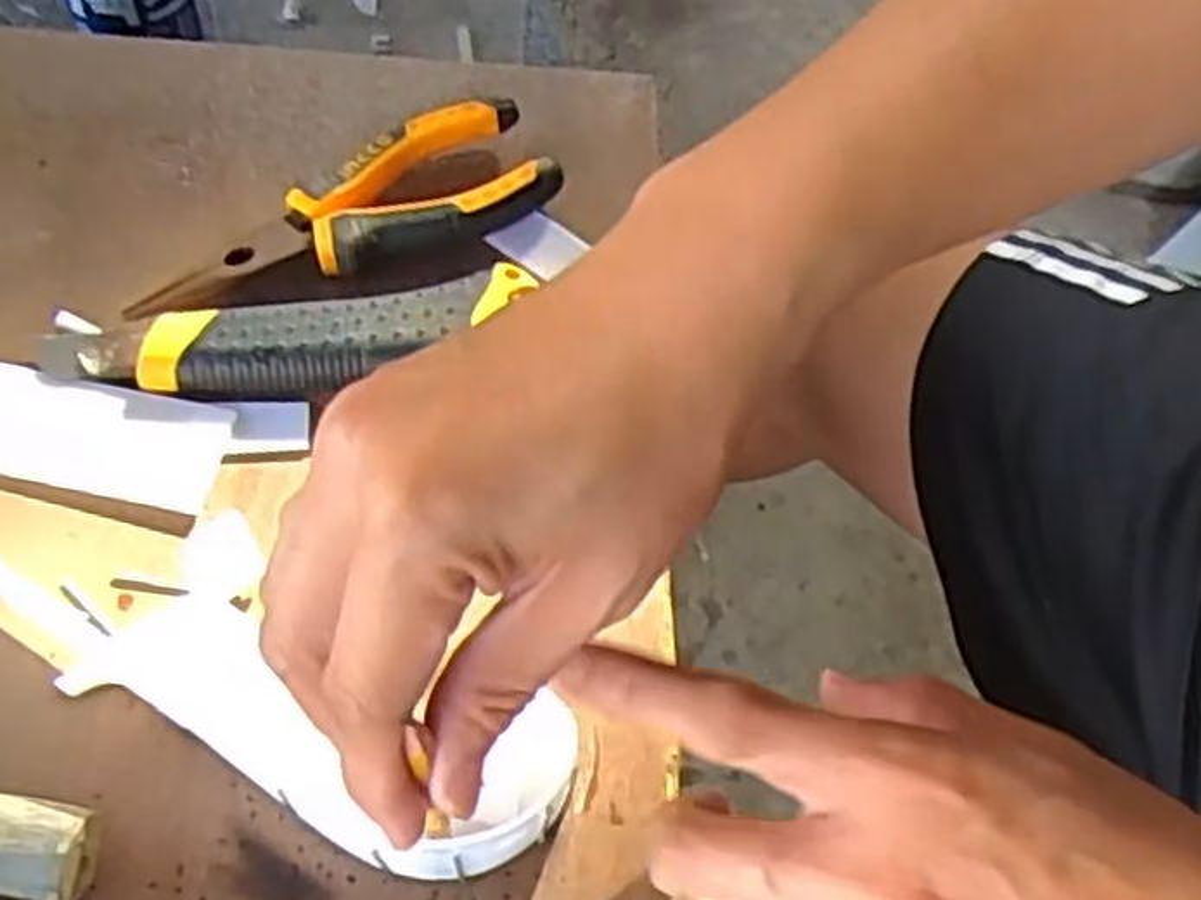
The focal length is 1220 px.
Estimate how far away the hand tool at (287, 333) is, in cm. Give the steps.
Edge pixels: (37, 358), (538, 286)
Real size across the line of sight ~ 17.2 cm
Size in pixels = sqrt((538 - 37)**2 + (358 - 286)**2) = 506 px
Depth = focal length * real size / size in pixels = 1220 * 17.2 / 506 = 41.5 cm
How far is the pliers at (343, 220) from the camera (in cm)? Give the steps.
Edge pixels: (125, 317), (520, 110)
Real size across the line of sight ~ 16.2 cm
Size in pixels = sqrt((520 - 125)**2 + (317 - 110)**2) = 446 px
Depth = focal length * real size / size in pixels = 1220 * 16.2 / 446 = 44.3 cm
